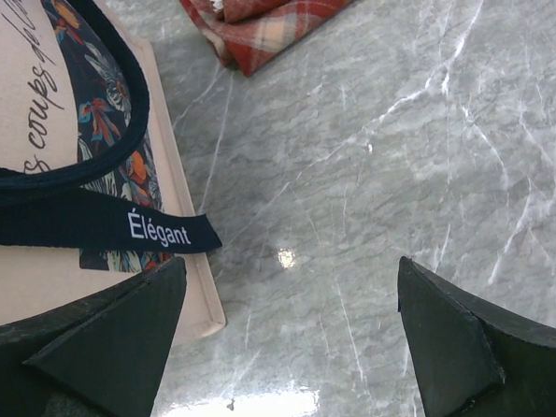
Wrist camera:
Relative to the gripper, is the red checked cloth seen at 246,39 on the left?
Yes.
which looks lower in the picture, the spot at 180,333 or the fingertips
The spot at 180,333.
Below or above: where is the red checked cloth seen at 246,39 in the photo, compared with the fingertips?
Above.
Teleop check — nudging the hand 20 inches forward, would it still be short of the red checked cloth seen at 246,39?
No.
